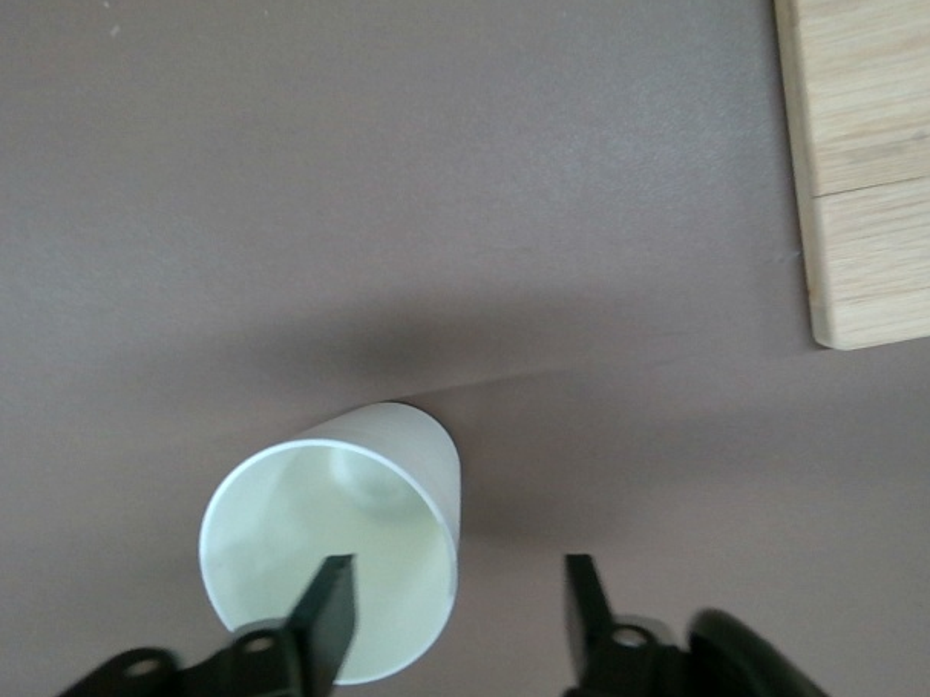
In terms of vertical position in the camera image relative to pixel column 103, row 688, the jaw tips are further up.
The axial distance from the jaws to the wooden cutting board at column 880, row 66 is 5.0 centimeters.
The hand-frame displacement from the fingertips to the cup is 4.1 centimeters to the left, 0.1 centimeters up and 8.2 centimeters forward.
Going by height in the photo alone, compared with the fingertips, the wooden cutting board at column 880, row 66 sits higher.
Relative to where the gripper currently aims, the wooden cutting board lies 14.1 centimeters to the right and 15.5 centimeters up.
